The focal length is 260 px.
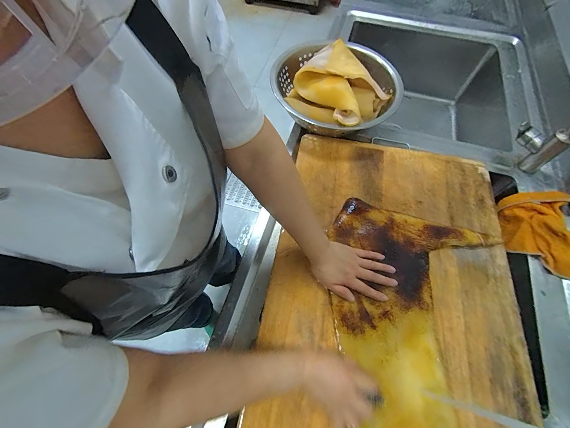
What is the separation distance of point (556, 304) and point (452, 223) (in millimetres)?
237

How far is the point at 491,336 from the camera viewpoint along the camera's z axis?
1.453 ft

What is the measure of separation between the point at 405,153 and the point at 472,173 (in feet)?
0.522

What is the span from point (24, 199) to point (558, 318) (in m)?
0.779

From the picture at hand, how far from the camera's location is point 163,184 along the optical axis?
0.202 metres

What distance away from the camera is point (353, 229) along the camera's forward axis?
512 mm

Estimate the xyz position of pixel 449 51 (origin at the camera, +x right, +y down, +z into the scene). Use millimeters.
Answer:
(717, -711, 1123)

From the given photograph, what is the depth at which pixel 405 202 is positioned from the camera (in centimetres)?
56.9

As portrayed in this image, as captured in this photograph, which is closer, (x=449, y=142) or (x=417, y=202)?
(x=417, y=202)

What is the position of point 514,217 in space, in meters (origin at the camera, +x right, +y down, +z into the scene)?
(0.534, 0.009, 0.598)

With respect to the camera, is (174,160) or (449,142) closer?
(174,160)

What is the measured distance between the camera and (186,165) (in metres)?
0.228

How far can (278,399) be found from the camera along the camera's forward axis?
1.291 feet

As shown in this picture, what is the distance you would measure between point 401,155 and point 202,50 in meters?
0.545

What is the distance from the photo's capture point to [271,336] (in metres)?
0.437

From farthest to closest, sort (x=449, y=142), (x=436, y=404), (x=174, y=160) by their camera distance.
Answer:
(x=449, y=142)
(x=436, y=404)
(x=174, y=160)

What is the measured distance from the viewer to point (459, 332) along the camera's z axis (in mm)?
444

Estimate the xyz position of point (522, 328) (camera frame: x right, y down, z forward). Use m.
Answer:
(0.415, 0.199, 0.448)

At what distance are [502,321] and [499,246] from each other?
0.484 ft

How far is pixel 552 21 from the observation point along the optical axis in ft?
2.712

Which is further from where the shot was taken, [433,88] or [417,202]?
[433,88]

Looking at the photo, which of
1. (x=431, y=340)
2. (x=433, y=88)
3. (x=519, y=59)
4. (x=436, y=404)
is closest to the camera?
(x=436, y=404)

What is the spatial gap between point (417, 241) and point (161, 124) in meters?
0.495
